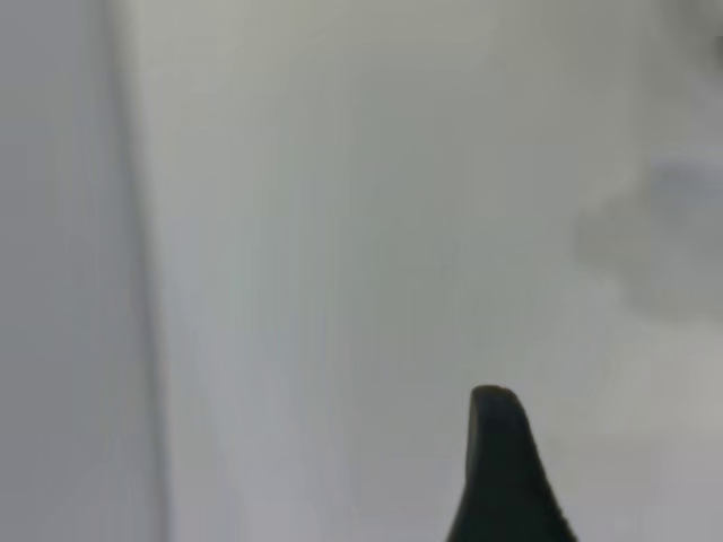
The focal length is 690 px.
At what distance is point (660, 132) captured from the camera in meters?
0.25

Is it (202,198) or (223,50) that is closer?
(223,50)

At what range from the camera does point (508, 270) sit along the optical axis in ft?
0.97

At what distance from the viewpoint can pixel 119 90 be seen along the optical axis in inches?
15.12

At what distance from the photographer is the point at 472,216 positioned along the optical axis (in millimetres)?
295

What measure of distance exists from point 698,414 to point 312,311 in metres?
0.18

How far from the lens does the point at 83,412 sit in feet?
1.35

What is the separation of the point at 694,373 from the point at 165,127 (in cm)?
28.4

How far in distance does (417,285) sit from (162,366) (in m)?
0.18

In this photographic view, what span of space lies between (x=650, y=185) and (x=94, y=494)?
357mm

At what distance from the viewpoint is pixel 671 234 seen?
0.842 feet

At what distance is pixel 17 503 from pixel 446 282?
28.5 centimetres

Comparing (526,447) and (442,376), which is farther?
(442,376)

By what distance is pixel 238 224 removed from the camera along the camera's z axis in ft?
1.21

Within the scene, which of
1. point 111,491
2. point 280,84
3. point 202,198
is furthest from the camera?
point 111,491

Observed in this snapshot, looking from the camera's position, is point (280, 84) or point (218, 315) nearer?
point (280, 84)

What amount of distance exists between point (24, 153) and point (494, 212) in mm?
266

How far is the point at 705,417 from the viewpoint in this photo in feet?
0.90

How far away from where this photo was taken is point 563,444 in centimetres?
31.0

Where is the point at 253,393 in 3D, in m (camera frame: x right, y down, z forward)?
(-0.068, 0.067, 0.405)

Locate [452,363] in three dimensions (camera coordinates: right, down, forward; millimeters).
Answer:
(39, 40, 326)

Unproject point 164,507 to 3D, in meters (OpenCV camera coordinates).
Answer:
(-0.128, 0.143, 0.437)

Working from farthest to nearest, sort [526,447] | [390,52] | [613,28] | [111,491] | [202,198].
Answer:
[111,491] > [202,198] > [390,52] > [613,28] > [526,447]
